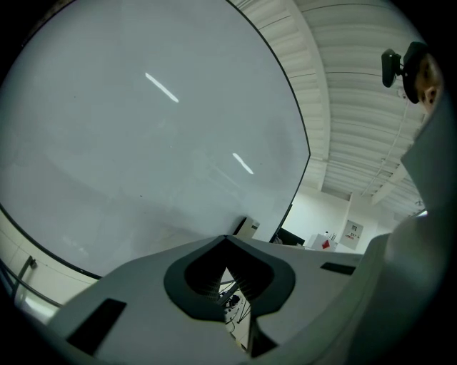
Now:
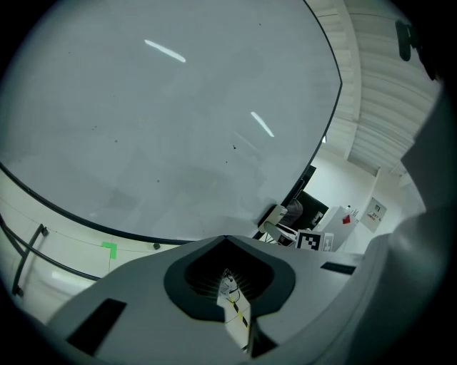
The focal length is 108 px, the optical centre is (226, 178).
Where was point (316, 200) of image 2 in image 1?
[293, 235]
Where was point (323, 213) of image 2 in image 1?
[301, 244]
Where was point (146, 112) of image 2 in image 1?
[205, 236]
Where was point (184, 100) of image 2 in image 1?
[221, 227]
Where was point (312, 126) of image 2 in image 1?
[282, 204]
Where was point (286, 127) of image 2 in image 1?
[265, 215]
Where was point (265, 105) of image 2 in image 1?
[255, 213]
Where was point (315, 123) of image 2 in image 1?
[285, 200]
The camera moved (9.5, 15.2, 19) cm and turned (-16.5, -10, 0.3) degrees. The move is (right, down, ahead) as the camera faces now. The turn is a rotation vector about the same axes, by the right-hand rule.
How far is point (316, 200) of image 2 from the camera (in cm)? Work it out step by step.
Match in image 1: (293, 235)
Lens distortion: too large to triangulate
Estimated depth ≈ 100.1 cm
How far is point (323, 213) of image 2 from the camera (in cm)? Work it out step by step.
Match in image 1: (301, 244)
Lens distortion: too large to triangulate
Estimated depth ≈ 94.0 cm
